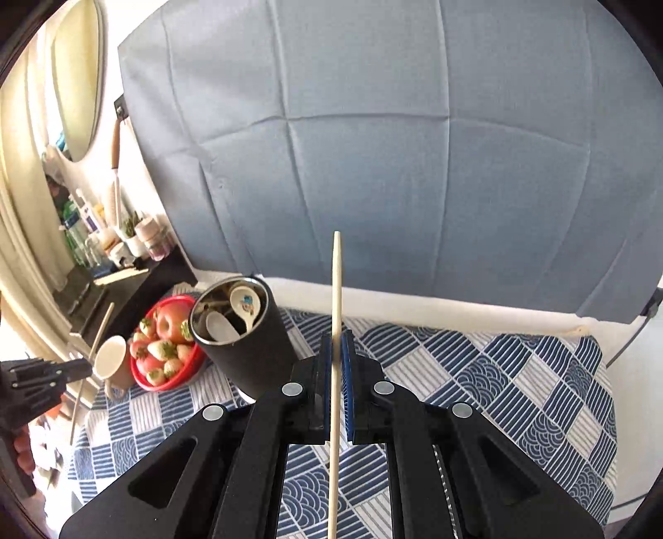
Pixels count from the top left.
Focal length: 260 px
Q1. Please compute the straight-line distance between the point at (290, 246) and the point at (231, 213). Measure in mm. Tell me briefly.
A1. 129 millimeters or so.

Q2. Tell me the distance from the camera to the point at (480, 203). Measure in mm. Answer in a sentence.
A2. The camera is 287 millimeters from the point at (480, 203).

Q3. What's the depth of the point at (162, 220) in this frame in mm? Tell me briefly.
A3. Somewhere near 523 millimeters.

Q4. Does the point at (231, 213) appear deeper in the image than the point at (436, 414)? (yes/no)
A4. yes

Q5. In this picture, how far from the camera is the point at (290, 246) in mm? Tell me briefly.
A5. Looks like 449 millimeters.

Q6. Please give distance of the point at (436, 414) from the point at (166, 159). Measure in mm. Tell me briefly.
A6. Straight line: 556 millimeters.

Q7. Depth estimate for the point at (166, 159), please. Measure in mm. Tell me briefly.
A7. Approximately 390 millimeters.

